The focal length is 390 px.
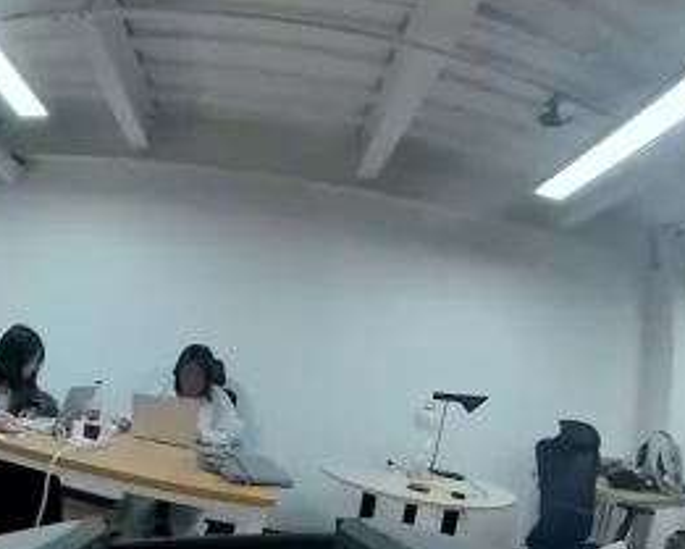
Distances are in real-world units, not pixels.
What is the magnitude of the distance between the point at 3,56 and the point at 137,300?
5.526 ft

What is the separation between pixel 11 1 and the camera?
5.101 feet

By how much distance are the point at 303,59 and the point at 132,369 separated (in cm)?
224.2

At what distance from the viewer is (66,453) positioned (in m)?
0.98

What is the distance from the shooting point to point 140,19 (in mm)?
1909

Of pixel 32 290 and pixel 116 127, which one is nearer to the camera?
pixel 32 290

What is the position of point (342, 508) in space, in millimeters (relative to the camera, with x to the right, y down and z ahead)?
(68, 1546, 2410)

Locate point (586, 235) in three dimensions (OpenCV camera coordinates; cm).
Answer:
(212.0, -37.5, 341.7)

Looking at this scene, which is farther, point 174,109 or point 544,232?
point 544,232

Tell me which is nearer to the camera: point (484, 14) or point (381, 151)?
point (484, 14)

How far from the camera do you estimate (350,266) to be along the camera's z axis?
2844mm

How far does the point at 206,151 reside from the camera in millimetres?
2749

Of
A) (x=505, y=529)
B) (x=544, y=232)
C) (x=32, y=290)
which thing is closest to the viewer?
(x=32, y=290)

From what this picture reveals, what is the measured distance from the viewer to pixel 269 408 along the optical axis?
2459mm

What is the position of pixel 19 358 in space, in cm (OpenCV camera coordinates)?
(-130.7, 31.9, 124.1)

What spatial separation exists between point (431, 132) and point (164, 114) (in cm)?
196.5

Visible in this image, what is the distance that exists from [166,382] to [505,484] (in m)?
2.54

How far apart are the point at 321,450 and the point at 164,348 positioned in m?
1.26

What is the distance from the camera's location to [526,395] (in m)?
2.91

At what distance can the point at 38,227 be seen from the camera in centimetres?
239.8

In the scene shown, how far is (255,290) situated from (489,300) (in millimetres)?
1720

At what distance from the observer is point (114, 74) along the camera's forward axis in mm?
1935

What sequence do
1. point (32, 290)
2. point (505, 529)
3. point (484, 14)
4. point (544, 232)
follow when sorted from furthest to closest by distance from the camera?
1. point (544, 232)
2. point (505, 529)
3. point (32, 290)
4. point (484, 14)
